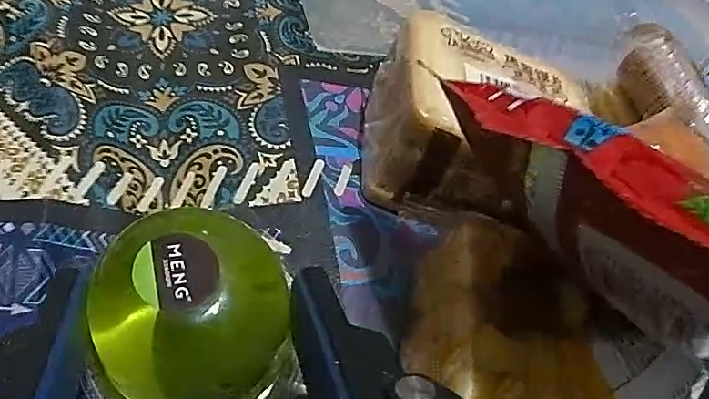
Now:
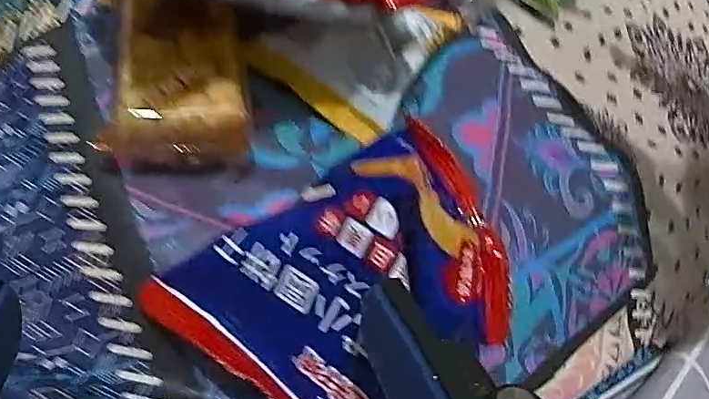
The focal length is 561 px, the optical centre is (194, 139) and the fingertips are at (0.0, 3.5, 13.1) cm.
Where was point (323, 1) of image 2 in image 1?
out of view
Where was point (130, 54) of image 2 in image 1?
[469, 353]
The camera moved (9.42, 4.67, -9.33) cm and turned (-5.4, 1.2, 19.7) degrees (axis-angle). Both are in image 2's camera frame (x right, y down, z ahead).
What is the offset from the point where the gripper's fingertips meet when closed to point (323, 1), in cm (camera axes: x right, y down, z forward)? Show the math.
In image 1: out of view, so can't triangulate
Depth by eye: about 17.6 cm
Right of the camera: about 4.2 cm
Down from the camera: about -4.5 cm
Offset = (right, down, depth) - fingertips = (4.2, -4.5, 17.6) - (0.0, 3.5, 13.1) = (4.2, -8.0, 4.5) cm
If I closed now, would that point be between the fingertips? no
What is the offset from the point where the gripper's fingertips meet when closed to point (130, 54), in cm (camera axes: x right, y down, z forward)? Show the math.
In image 1: (469, 353)
Lens distortion: too large to triangulate
Depth by eye: about 20.4 cm
Right of the camera = (x - centre x) * depth / focal length = (130 - 194) * 20.4 / 561 = -2.3 cm
Down from the camera = (y - centre y) * depth / focal length = (54 - 139) * 20.4 / 561 = -3.1 cm
Offset = (right, down, depth) - fingertips = (-2.3, -3.1, 20.4) - (0.0, 3.5, 13.1) = (-2.3, -6.6, 7.3) cm
If I closed now, would that point be between the fingertips? no
